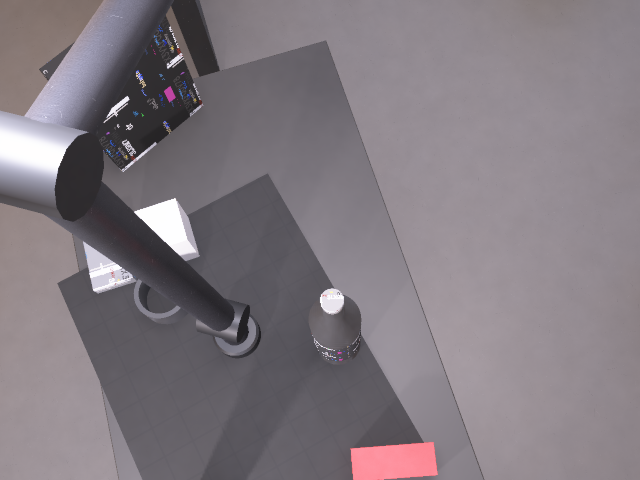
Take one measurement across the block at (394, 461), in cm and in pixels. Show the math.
Real span ≈ 12.6 cm
Edge pixels: (352, 465), (435, 458)
Span in the image = √((435 − 352)² + (465 − 458)²) = 83 px
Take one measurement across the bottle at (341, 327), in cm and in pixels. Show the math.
Real span ≈ 7.1 cm
Edge pixels: (310, 327), (360, 327)
Span in the image = 360 − 310 = 50 px
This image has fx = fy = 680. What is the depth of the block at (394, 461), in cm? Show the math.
Depth = focal length × real span / span in the image = 680 × 12.6 / 83 = 103.2 cm
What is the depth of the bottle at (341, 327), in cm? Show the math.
Depth = focal length × real span / span in the image = 680 × 7.1 / 50 = 96.6 cm
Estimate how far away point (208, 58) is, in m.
2.142
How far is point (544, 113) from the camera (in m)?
2.195
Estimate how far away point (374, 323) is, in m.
1.160
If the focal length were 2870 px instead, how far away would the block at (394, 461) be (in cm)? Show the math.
Depth = focal length × real span / span in the image = 2870 × 12.6 / 83 = 435.7 cm
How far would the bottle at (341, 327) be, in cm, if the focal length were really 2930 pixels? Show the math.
Depth = focal length × real span / span in the image = 2930 × 7.1 / 50 = 416.1 cm
